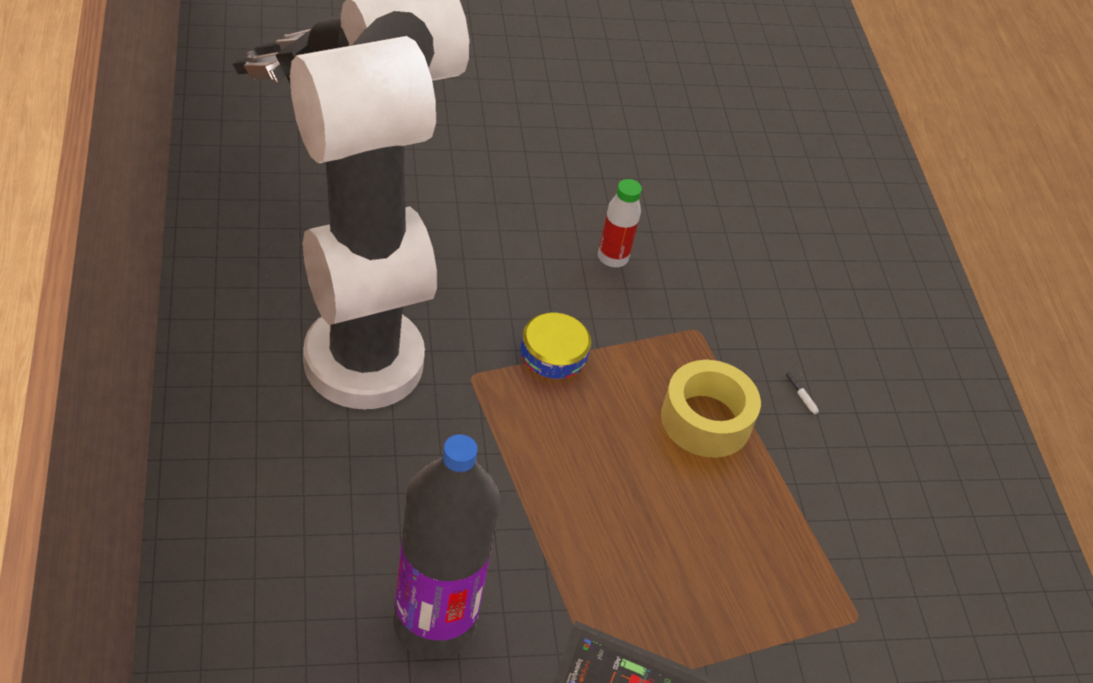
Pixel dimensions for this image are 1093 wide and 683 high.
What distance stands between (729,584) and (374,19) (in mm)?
750

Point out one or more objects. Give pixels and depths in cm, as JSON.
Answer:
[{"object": "plug", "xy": [803, 394], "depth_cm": 178.5}]

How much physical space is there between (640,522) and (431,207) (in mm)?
551

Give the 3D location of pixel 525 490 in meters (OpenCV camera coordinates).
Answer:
(-0.024, 0.171, 1.644)

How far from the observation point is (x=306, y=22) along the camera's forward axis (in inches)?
84.51

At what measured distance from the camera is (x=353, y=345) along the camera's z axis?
64.81 inches

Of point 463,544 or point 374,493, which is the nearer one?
point 463,544

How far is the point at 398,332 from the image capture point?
1.67 metres

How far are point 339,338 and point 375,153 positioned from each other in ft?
0.89

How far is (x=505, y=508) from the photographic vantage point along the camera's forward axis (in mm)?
1625

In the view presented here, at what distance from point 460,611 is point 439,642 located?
5.8 centimetres

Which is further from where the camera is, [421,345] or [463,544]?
[421,345]

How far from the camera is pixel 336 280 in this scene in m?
1.53

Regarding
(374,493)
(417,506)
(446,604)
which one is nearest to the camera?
(417,506)

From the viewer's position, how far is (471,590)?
1407 mm

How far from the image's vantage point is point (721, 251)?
6.382 ft

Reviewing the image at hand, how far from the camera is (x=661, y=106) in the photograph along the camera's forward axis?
2.13 meters

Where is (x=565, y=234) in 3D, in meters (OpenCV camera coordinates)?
(0.026, -0.144, 1.926)
